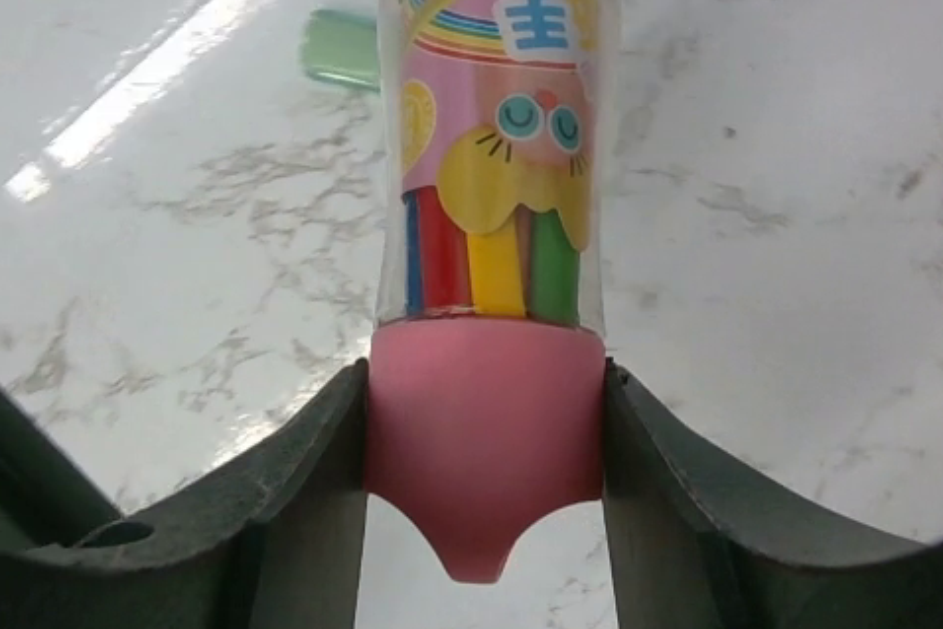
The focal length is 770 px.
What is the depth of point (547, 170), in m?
0.133
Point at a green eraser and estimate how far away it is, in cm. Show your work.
Location: (338, 44)
Edges: (337, 82), (352, 14)
Apparent size = sqrt((352 - 337)**2 + (82 - 14)**2) = 70 px
True size ~ 2.6 cm
Depth = focal length * true size / apparent size = 770 * 2.6 / 70 = 28.6 cm
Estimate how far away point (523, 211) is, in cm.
13.0
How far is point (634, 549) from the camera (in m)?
0.110
